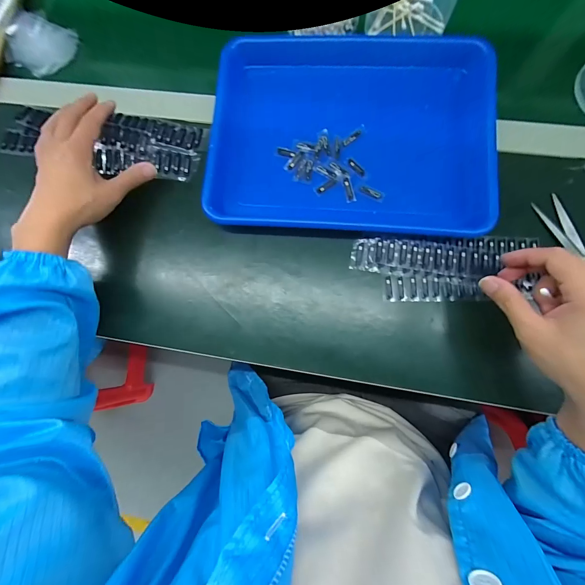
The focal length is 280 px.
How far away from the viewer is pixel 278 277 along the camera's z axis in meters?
0.341

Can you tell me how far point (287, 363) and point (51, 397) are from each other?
230mm

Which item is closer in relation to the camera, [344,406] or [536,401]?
[536,401]

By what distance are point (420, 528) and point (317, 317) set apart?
0.678ft

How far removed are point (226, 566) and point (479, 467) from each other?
293 millimetres

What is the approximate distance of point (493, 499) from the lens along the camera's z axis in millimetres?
276

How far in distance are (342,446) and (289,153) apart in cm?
37.3

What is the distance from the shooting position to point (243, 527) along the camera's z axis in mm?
186

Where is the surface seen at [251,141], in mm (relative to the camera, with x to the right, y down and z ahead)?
(-51, -189, 351)

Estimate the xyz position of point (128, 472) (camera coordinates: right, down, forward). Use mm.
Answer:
(-664, 731, 1139)

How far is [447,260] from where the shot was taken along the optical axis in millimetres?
324

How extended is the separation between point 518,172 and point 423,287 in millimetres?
193

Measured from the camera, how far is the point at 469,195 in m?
0.320

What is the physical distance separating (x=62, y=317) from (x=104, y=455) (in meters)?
1.113

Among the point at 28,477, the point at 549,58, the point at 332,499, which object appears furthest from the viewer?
the point at 549,58

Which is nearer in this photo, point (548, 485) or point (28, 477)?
point (28, 477)

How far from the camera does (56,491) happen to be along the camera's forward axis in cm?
21.2

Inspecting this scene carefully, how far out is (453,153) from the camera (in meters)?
0.332

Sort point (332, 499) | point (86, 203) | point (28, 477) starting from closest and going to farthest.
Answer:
point (28, 477)
point (332, 499)
point (86, 203)

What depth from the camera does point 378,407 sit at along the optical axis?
466 millimetres

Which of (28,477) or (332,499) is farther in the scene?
(332,499)

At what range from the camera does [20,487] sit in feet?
0.662

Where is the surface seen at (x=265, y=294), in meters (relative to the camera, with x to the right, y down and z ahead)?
(-0.033, 0.002, 0.338)
